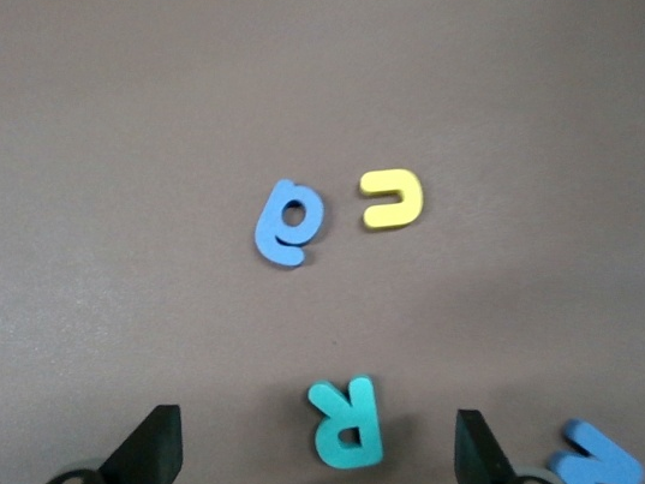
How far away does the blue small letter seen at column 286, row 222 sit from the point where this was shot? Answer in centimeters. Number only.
19.7
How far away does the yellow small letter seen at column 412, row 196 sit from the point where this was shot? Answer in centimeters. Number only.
18.9
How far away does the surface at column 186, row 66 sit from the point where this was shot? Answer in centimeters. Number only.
20.9
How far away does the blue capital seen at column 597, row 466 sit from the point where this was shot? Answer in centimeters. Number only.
17.3
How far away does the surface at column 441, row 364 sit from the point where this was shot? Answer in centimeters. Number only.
18.8
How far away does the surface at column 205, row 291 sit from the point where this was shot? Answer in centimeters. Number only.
19.6
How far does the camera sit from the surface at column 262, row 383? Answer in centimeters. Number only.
19.0
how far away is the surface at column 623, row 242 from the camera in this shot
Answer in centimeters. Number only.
19.3
